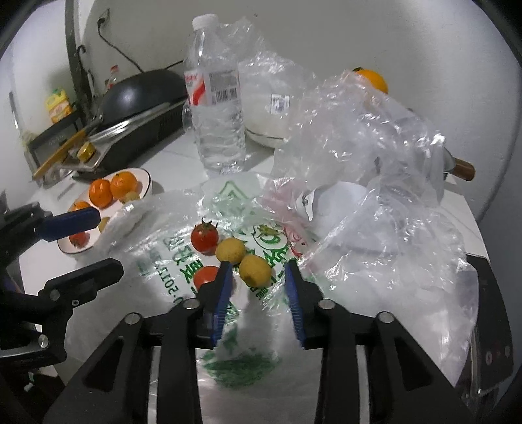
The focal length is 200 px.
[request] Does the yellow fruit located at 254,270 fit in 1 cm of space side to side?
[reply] No.
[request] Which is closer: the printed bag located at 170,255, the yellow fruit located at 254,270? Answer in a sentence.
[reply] Depth-wise, of the printed bag located at 170,255 and the yellow fruit located at 254,270, the nearer is the yellow fruit.
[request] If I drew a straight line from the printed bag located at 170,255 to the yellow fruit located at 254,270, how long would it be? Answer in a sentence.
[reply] The distance from the printed bag located at 170,255 to the yellow fruit located at 254,270 is 3.8 in.
